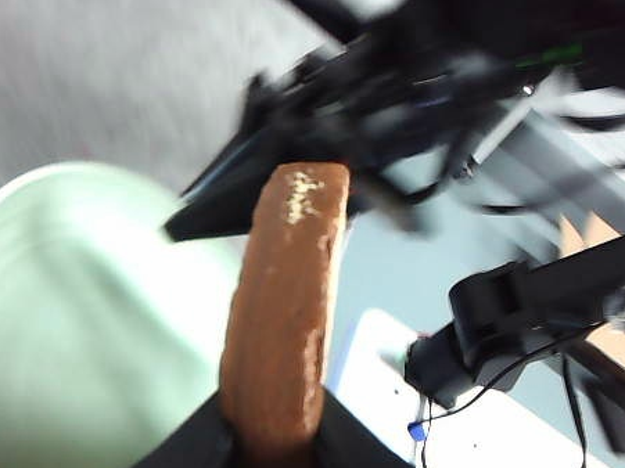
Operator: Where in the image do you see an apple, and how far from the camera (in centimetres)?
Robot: apple not visible
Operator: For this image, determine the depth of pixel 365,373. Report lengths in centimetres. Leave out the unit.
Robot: 58.2
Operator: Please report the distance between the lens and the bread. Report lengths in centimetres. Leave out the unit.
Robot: 10.0
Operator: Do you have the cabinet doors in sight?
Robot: no
